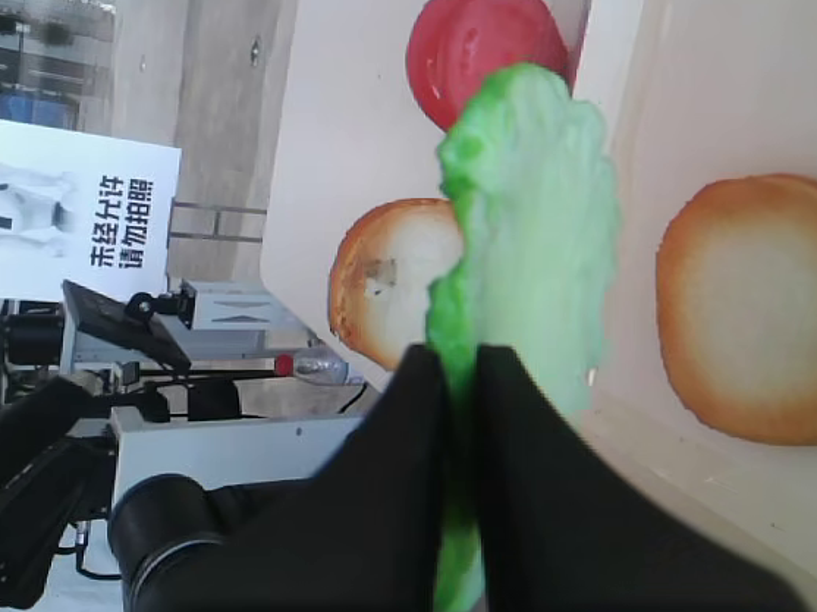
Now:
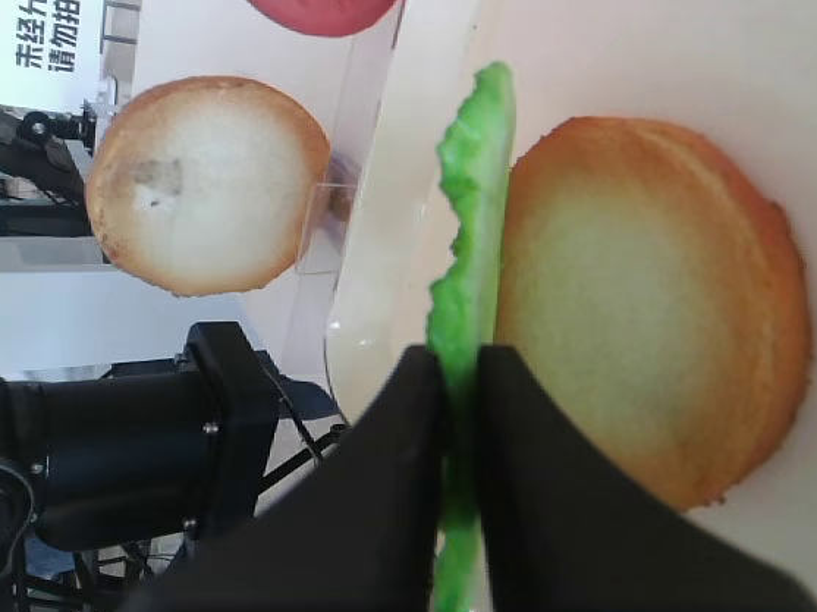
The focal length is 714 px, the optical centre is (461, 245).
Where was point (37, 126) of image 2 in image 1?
[143, 305]
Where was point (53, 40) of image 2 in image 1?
[124, 240]
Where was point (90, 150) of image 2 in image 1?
[188, 322]
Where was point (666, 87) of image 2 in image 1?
[778, 150]
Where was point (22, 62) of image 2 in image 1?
[96, 262]
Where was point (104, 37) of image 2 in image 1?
[170, 234]
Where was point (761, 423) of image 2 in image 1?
out of view
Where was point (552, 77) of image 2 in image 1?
[686, 160]
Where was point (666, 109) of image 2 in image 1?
[780, 163]
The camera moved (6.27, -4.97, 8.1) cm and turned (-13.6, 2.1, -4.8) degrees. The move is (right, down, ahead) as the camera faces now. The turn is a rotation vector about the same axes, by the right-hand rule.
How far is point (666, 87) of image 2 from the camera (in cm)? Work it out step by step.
Match in image 1: (778, 150)
Lens distortion: small
With the camera's turn undone = (778, 150) rotated by (13.6, -2.1, 4.8) degrees = (779, 0)
Parallax in x = 779 - 666 = 113 px
Pixels from centre = 779 - 461 = 318 px
Depth = (focal length * move right - pixels from centre * move ahead) / parallax = (714 * 6.27 - 318 * 8.1) / 113 = (4476.78 - 2575.8) / 113 = 1900.98 / 113 = 16.8 cm
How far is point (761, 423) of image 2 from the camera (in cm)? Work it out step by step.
Match in image 1: out of view, so can't triangulate
Depth by eye: about 14.5 cm
